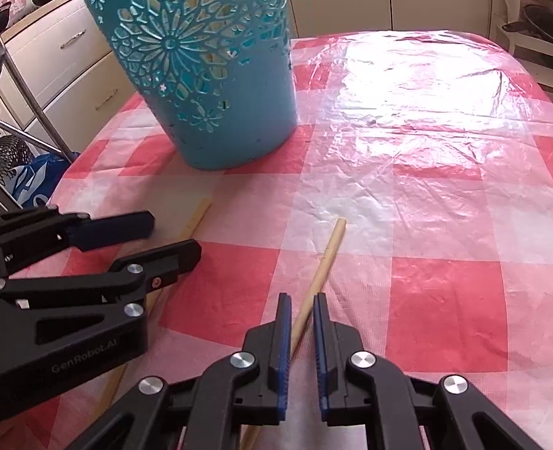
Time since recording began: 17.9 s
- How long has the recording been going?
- 17.9 seconds
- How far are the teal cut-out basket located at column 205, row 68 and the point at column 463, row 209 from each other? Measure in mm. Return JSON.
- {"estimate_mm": 159}
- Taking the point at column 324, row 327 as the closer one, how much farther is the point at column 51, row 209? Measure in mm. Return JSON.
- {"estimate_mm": 43}
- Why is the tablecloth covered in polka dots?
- It isn't; it has a checked pattern.
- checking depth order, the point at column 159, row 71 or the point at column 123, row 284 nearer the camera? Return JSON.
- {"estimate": "point at column 123, row 284"}
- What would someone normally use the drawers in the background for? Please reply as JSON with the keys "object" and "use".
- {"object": "drawers", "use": "storing household items"}
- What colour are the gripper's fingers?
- The gripper's fingers are black.
